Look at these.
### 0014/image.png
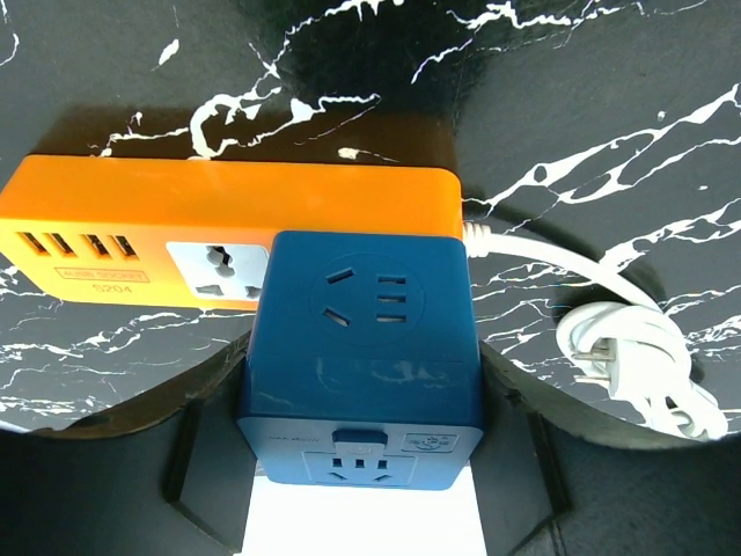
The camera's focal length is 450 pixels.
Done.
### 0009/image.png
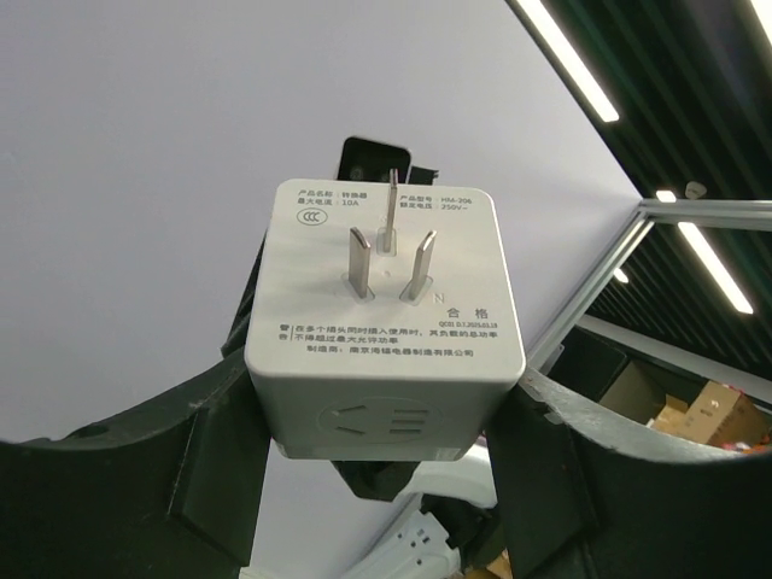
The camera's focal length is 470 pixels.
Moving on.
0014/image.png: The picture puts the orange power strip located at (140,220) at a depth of 140 millimetres.
